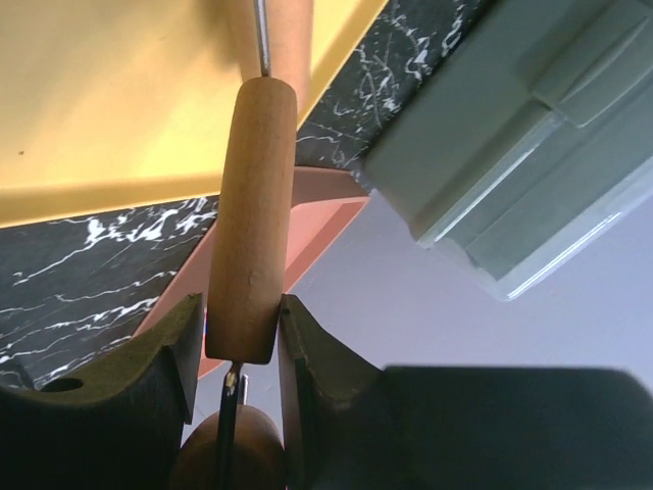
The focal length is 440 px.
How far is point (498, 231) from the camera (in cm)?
43.8
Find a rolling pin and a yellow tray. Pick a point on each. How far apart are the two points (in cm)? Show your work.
Rolling pin: pixel (250, 240), depth ≈ 13.3 cm
Yellow tray: pixel (40, 109), depth ≈ 15.5 cm
Difference in the image plane ≈ 8.8 cm
Depth difference = 15.5 - 13.3 = 2.2 cm
Distance = sqrt(difference in the image plane^2 + depth difference^2) = sqrt(8.8^2 + 2.2^2) = 9.1 cm
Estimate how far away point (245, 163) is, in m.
0.140
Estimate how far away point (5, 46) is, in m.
0.130
